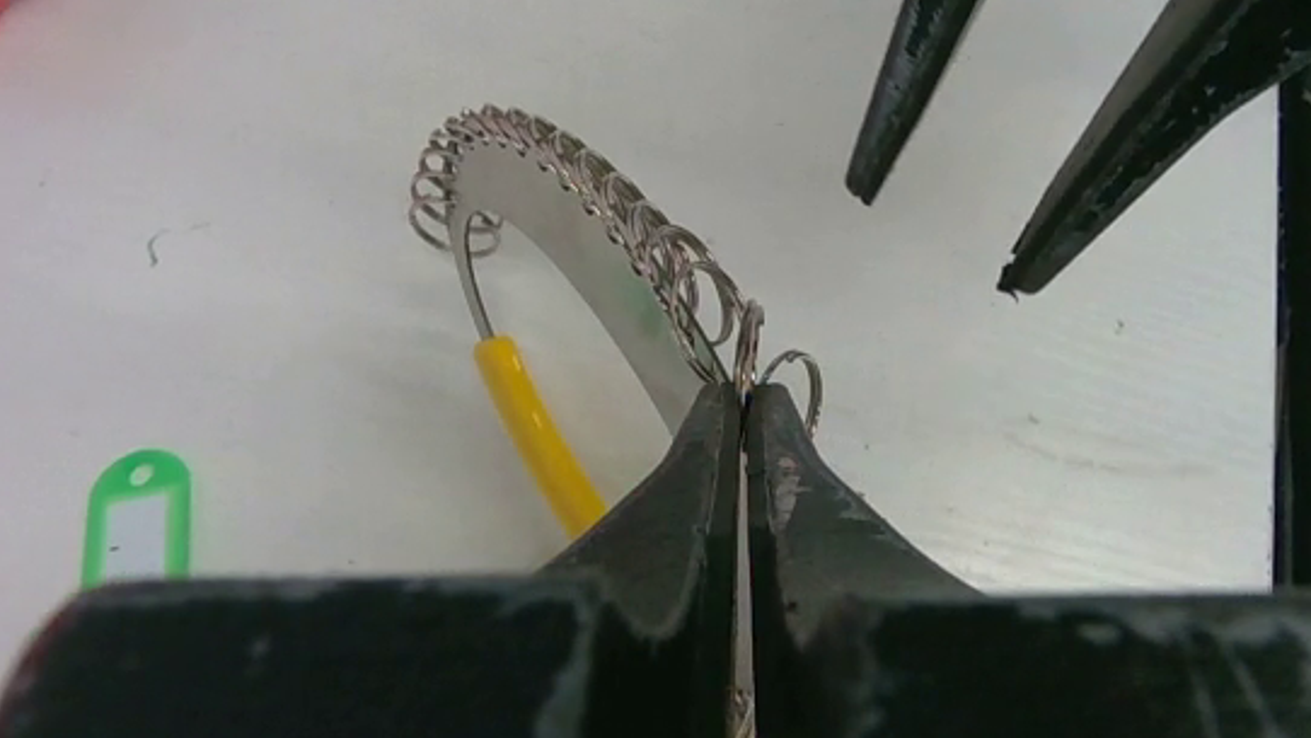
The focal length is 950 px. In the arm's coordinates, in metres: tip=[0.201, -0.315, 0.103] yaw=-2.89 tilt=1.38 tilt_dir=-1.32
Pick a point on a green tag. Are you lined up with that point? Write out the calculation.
Green tag: pixel (141, 499)
Going straight down, the gripper lands at: (741, 541)
Gap right in the image ≈ -0.144 m
Gap up in the image ≈ 0.008 m
Image right, in the arm's axes = (cos(yaw), sin(yaw)) = (cos(-2.89), sin(-2.89)) = (-0.969, -0.249)
Image up, in the arm's axes = (-sin(yaw), cos(yaw)) = (0.249, -0.969)
Move = gap right × image right + gap up × image up = -0.144 × (-0.969, -0.249) + 0.008 × (0.249, -0.969) = (0.142, 0.028) m
Goal = tip + move = (0.201, -0.315) + (0.142, 0.028) = (0.343, -0.287) m
Length of the move = √(0.142² + 0.028²) = 0.145 m
Lined up (within 0.02 m)? 0.145 ≥ 0.02, so no
